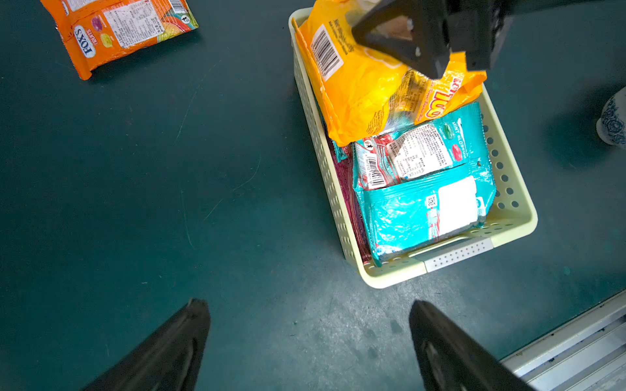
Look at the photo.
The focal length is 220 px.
Q1. How far do I need to slide sideways to line up with the yellow mango packet @ [375, 96]?
A1. right: 5.3cm

Q2. wrist camera vertical offset from the gripper axis to the yellow mango packet @ [375, 96]
A2. up: 7.1cm

Q3. How much approach distance remains between the fingertips and the orange packet @ [105, 29]?
A3. 27.5cm

Q4. In this image, how far are the gripper's fingertips from the basket @ [512, 217]?
A4. 28.3cm

Q5. Up or down, in the image from the gripper's camera, to point the fingers at the orange packet @ [105, 29]?
A5. up

Q6. The yellow mango packet @ [375, 96] — how far ahead of the fingertips along the approach axis?
A6. 12.6cm

